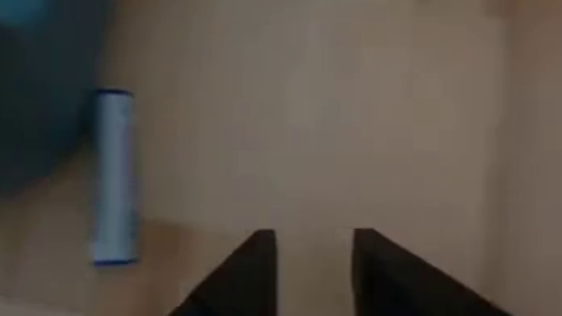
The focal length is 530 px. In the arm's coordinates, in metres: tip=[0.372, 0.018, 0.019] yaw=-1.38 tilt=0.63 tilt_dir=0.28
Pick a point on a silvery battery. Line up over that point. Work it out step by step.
Silvery battery: at (115, 101)
Spot straight below the gripper: (308, 261)
Offset right in the image ~ -0.047 m
Offset up in the image ~ 0.040 m
Image right, in the arm's axes = (cos(yaw), sin(yaw)) = (cos(-1.38), sin(-1.38)) = (0.190, -0.982)
Image up, in the arm's axes = (-sin(yaw), cos(yaw)) = (0.982, 0.190)
Move = offset right * image right + offset up * image up = -0.047 * (0.190, -0.982) + 0.040 * (0.982, 0.190) = (0.030, 0.054) m
New position = tip + move = (0.372, 0.018) + (0.030, 0.054) = (0.402, 0.072) m
Length of the move = sqrt(0.030**2 + 0.054**2) = 0.062 m
Already lined up (within 0.02 m)? 0.062 >= 0.02, so no
